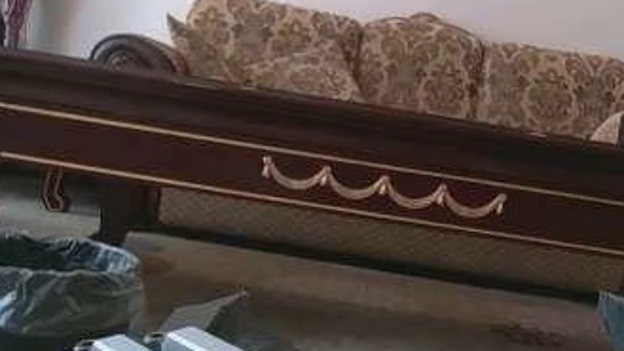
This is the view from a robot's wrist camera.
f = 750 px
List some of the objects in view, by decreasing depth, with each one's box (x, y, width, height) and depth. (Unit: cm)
1. patterned cushion: [358, 13, 126, 105]; 315.3 cm
2. patterned cushion: [243, 42, 119, 59]; 298.6 cm
3. patterned cushion: [167, 15, 74, 67]; 269.7 cm

